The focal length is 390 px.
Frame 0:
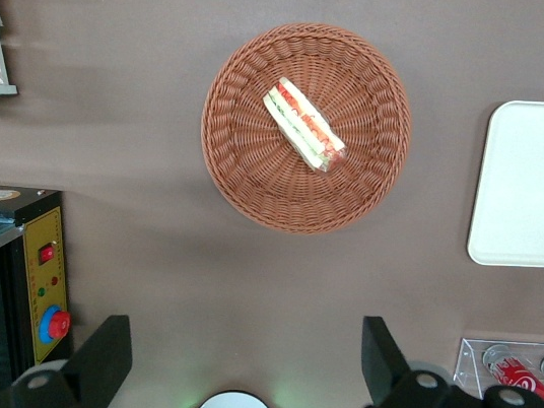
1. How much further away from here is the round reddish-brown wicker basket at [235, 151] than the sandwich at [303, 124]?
0.095m
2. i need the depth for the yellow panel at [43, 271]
0.594m
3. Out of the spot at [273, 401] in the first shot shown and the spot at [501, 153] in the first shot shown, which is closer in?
the spot at [501, 153] in the first shot shown
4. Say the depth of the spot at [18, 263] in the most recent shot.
0.538m
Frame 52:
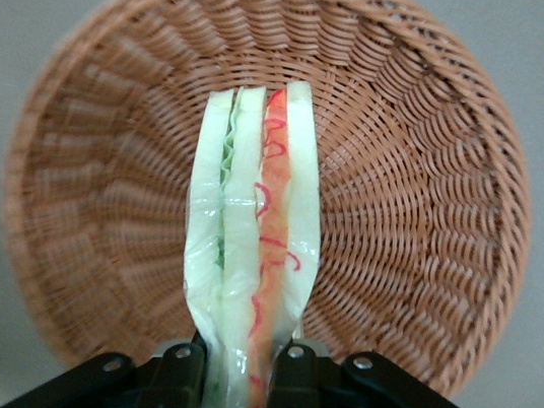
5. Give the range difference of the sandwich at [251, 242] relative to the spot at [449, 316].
-0.081m
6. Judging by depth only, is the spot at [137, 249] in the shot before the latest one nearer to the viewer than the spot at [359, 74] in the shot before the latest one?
no
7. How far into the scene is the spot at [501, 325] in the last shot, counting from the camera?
0.215m
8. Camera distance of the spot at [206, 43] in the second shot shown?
0.227m
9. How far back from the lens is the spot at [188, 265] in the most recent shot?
0.153m
